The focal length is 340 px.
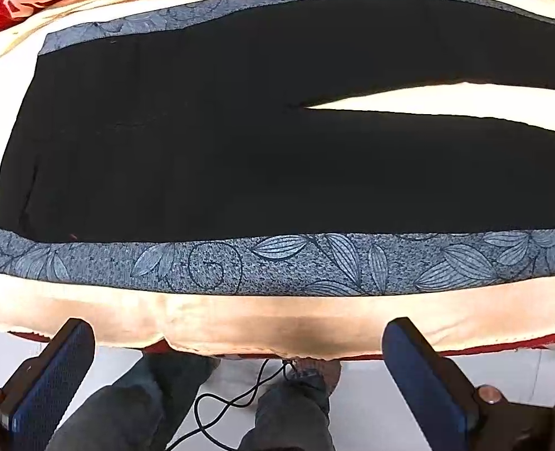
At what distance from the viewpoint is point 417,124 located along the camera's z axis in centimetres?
31.2

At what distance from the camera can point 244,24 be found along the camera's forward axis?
359mm

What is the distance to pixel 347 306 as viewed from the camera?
0.32m

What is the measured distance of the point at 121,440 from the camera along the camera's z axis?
1.079ft

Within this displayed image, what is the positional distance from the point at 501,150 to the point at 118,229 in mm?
402

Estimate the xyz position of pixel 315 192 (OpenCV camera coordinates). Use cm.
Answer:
(3.5, -2.9, 30.9)

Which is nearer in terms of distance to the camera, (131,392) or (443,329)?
(443,329)

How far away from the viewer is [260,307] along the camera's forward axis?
12.95 inches

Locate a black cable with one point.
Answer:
(235, 401)

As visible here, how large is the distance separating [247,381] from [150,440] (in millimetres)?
426

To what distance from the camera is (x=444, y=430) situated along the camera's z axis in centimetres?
7.1

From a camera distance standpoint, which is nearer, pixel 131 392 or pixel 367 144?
pixel 367 144

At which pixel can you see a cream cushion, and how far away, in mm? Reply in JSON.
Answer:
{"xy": [246, 318], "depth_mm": 334}

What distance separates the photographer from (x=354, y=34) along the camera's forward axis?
0.34 metres

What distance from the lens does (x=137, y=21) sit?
38.1 cm

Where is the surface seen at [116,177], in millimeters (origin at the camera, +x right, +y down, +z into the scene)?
(-166, -50, 325)

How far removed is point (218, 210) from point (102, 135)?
0.17 meters

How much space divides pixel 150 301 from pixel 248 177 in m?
0.17

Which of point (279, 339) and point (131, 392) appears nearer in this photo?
point (279, 339)
